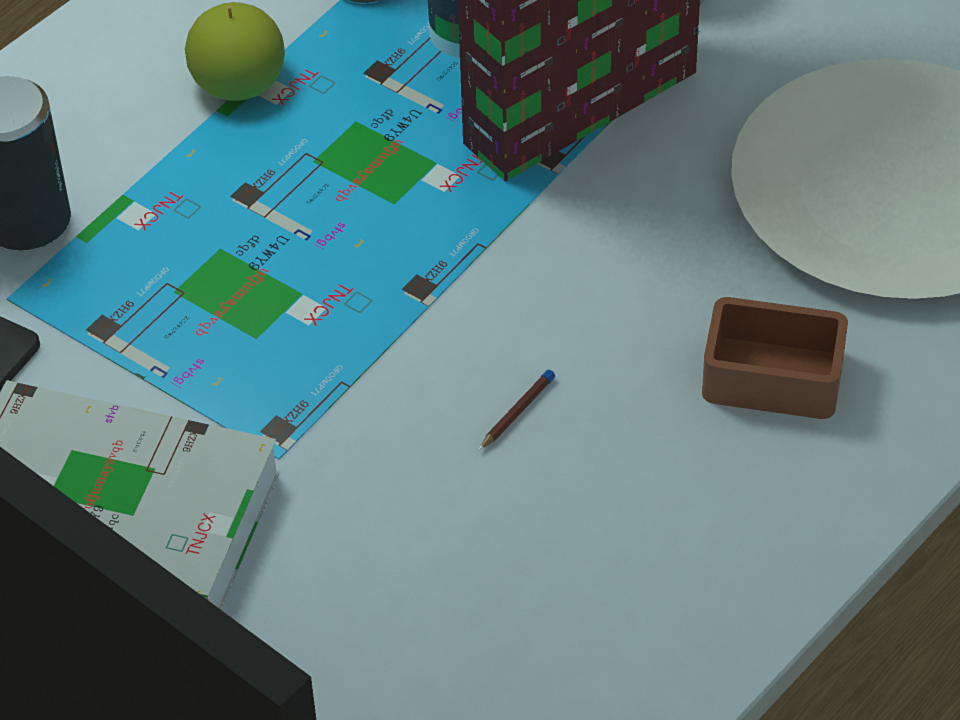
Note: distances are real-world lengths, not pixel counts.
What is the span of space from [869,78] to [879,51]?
0.050 m

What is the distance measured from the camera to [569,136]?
6.672 feet

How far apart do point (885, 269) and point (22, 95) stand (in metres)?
0.631

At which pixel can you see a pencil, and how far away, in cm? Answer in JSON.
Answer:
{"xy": [518, 408], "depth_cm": 186.8}

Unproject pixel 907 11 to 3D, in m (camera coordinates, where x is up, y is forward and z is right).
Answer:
(0.276, 2.132, 0.339)

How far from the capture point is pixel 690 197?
2006 millimetres

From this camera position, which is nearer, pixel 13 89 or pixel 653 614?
pixel 653 614

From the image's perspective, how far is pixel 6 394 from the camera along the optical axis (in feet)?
6.070

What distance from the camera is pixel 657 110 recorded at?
2.066 m

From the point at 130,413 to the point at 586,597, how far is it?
0.337 metres

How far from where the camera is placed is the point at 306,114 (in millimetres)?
2070

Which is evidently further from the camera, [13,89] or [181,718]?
[13,89]

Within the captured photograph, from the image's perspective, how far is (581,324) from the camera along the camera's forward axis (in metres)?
1.927

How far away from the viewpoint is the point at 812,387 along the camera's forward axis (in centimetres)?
184.3

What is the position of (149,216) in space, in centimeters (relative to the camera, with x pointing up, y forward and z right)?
(10.7, 200.3, -24.6)

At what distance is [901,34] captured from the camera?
2.115 metres

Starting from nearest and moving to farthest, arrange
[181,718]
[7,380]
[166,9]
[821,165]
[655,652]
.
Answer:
1. [181,718]
2. [655,652]
3. [7,380]
4. [821,165]
5. [166,9]

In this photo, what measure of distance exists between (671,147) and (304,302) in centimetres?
31.2
